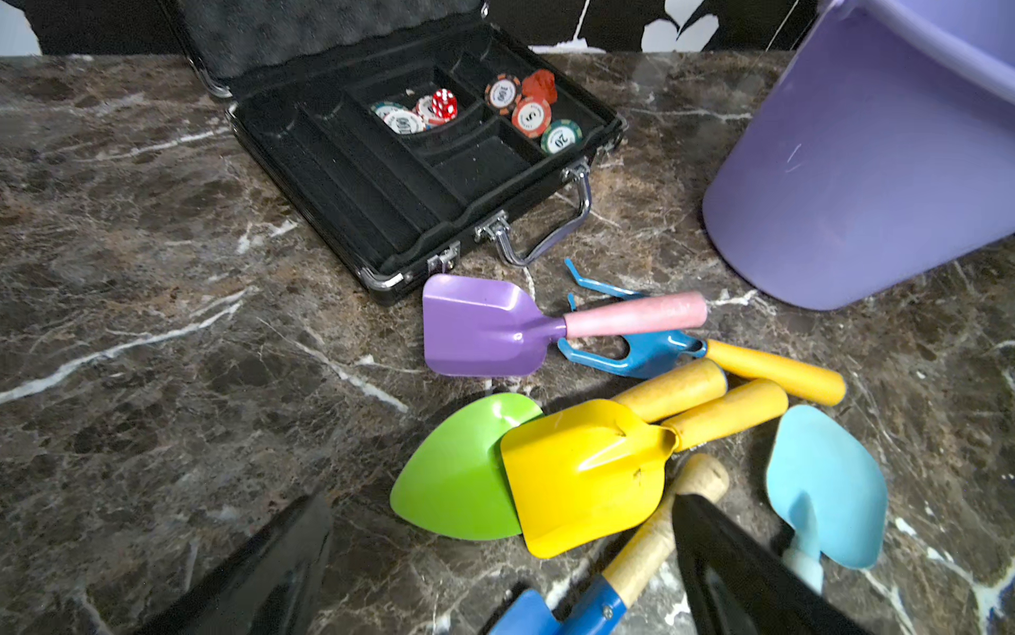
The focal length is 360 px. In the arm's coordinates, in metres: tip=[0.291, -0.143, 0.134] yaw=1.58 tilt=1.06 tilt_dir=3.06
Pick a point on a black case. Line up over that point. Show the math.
Black case: at (403, 199)
Where the gripper would land: (464, 532)
Gap right in the image ≈ -0.060 m
Gap up in the image ≈ 0.211 m
Image right, in the arm's axes = (cos(yaw), sin(yaw)) = (cos(1.58), sin(1.58)) = (-0.009, 1.000)
Image up, in the arm's axes = (-sin(yaw), cos(yaw)) = (-1.000, -0.009)
Move = gap right * image right + gap up * image up = -0.060 * (-0.009, 1.000) + 0.211 * (-1.000, -0.009) = (-0.210, -0.062) m
New position = tip + move = (0.291, -0.143) + (-0.210, -0.062) = (0.081, -0.205) m
Distance to move = sqrt((-0.210)^2 + (-0.062)^2) = 0.219 m
Lined up to begin with (within 0.02 m)? 0.219 >= 0.02, so no
